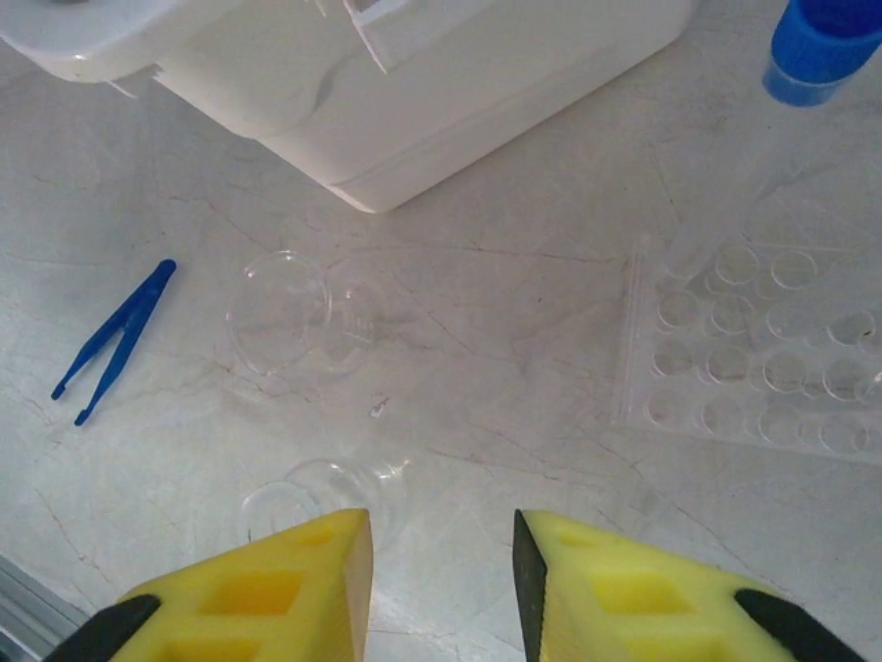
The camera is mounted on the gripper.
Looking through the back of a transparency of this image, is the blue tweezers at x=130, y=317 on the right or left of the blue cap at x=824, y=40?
Right.
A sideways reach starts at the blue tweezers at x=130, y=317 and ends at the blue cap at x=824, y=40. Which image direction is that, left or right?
Right.
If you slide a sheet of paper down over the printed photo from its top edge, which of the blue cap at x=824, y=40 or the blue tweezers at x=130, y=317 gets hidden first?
The blue cap.
